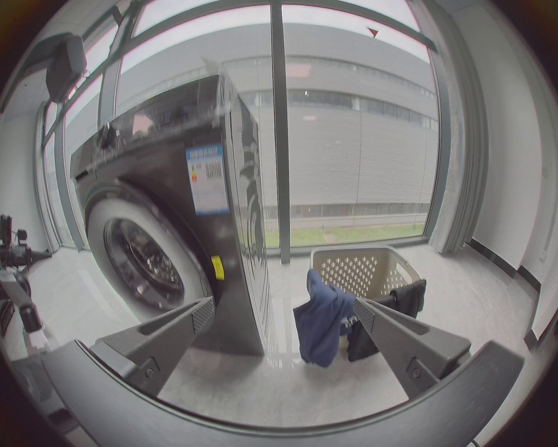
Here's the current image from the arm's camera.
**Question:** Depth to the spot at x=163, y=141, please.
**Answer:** About 20.0 cm.

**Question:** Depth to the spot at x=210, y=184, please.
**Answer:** About 23.7 cm.

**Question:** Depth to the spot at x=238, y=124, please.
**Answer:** About 26.2 cm.

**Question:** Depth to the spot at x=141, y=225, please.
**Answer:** About 23.8 cm.

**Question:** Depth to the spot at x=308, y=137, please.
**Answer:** About 91.0 cm.

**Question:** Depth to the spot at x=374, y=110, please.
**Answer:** About 81.8 cm.

